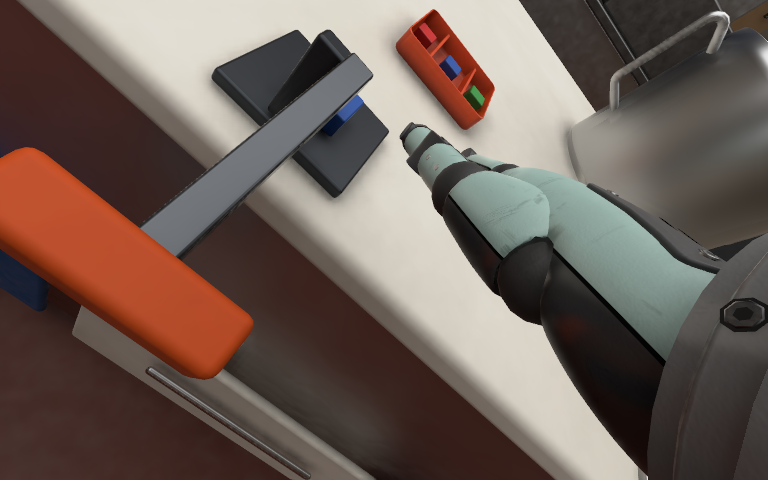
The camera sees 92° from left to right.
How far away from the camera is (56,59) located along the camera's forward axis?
0.999 feet

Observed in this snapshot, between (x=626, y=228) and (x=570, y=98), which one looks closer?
(x=626, y=228)

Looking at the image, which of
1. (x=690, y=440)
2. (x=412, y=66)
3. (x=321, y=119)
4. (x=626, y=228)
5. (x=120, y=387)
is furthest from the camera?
(x=120, y=387)

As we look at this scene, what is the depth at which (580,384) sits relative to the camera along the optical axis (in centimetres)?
6.1

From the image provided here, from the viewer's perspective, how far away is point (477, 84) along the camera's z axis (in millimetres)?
554

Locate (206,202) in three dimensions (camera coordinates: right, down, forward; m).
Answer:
(-0.070, -0.015, 0.146)

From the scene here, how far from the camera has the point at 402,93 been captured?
1.389ft

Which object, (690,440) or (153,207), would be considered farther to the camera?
(153,207)

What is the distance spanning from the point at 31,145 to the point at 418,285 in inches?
17.54

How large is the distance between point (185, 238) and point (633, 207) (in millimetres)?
140

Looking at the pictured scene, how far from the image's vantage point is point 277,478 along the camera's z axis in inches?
38.35

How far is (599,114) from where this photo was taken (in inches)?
30.41

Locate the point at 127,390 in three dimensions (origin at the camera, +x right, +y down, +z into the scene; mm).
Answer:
(-583, 342, 844)

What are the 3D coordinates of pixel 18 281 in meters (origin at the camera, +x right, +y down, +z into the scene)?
(-0.597, 0.068, 0.607)

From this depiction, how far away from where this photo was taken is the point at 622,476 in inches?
16.30

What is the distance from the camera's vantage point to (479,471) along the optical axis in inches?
21.56

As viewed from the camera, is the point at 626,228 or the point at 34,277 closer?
the point at 626,228

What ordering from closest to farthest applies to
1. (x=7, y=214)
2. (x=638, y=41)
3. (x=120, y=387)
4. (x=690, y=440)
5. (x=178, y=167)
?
(x=690, y=440) < (x=7, y=214) < (x=178, y=167) < (x=120, y=387) < (x=638, y=41)

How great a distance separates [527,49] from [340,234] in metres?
0.858

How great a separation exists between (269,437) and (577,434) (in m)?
0.532

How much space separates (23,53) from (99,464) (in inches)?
32.36

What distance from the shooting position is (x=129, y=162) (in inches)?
14.20

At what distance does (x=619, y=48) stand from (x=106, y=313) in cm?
272.0
